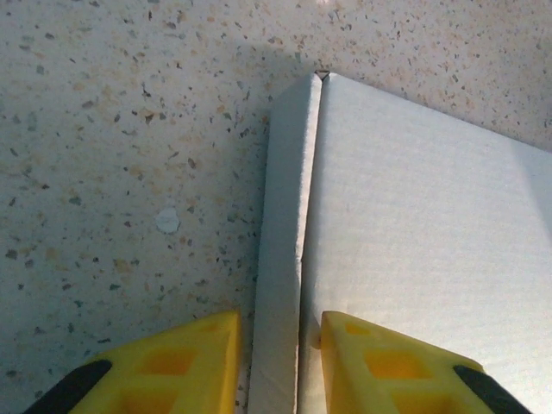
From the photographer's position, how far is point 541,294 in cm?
15.4

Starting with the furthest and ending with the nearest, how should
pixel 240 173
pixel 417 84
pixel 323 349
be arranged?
1. pixel 417 84
2. pixel 240 173
3. pixel 323 349

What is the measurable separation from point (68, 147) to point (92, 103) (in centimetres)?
1.5

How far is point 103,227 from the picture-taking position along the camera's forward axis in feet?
0.315

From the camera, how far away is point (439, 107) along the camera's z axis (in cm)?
17.1

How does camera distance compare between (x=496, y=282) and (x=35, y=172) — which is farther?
(x=496, y=282)

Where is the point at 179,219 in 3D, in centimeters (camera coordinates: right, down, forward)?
(-3.0, 0.4, 10.6)

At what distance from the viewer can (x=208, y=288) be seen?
10.9 centimetres

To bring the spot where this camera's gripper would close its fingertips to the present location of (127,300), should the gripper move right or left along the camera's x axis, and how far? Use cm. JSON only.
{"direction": "left", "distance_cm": 4.5}

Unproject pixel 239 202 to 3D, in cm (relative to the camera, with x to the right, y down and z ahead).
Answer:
(-1.3, -0.1, 11.6)

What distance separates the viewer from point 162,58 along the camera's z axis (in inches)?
4.18

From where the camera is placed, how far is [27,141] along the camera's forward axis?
8.8 centimetres

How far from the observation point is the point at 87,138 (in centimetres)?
9.5

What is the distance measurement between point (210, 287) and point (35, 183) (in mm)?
58

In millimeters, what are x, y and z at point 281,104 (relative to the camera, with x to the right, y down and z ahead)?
(2, -35, 116)

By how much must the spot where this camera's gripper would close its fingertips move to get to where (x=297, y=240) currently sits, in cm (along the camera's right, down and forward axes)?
(0.5, -2.5, 0.4)

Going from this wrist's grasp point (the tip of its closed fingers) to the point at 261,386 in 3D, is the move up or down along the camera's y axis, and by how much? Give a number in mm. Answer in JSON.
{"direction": "down", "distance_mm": 23}

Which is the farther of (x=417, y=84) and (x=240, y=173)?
(x=417, y=84)

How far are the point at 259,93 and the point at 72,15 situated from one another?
0.197 feet

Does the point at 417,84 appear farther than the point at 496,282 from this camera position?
Yes

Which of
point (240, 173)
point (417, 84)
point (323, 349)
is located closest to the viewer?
point (323, 349)

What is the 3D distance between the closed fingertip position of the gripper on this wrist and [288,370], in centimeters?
1.3

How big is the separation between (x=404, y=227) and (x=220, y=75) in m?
0.081

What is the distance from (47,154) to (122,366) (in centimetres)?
6.2

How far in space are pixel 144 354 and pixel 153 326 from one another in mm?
35

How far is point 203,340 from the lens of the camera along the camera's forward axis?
0.073 meters

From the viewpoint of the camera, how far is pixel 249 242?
0.117 metres
